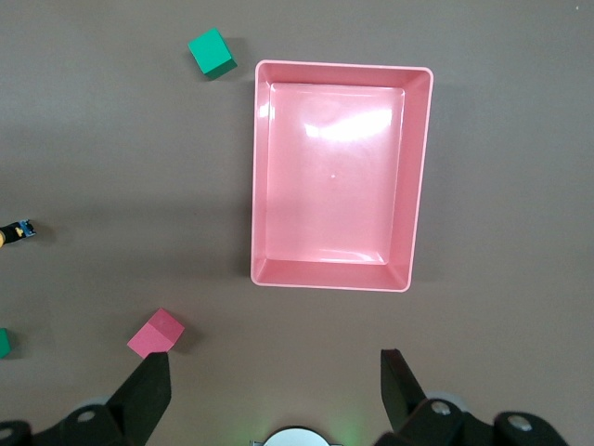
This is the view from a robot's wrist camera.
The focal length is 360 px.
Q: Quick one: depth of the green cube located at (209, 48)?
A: The depth is 20.6 in.
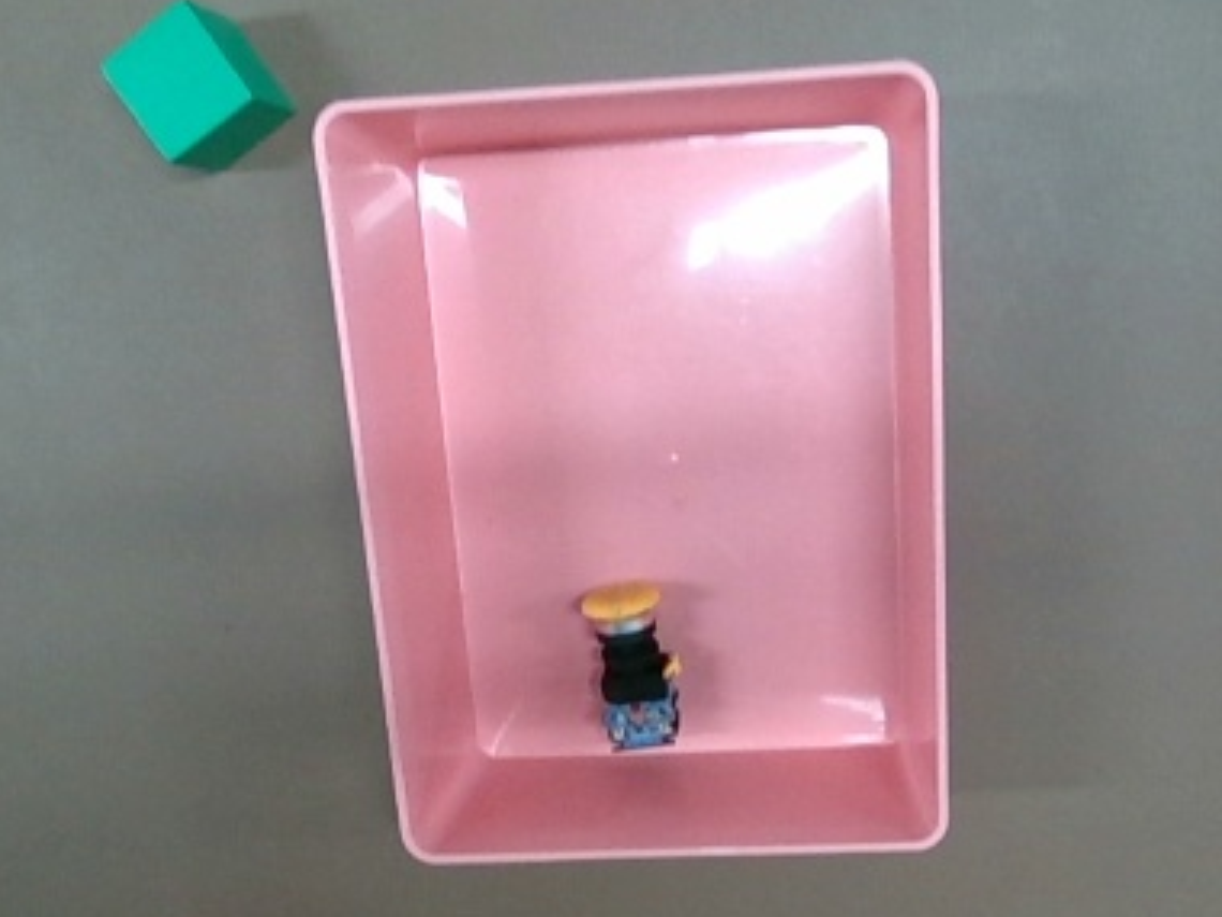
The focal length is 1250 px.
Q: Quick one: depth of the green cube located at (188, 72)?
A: The depth is 20.6 in.
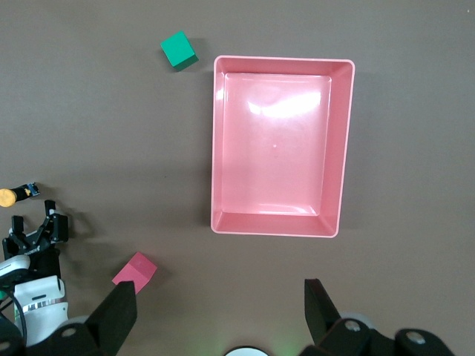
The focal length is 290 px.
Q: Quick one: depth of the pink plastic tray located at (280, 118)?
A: The depth is 23.6 in.
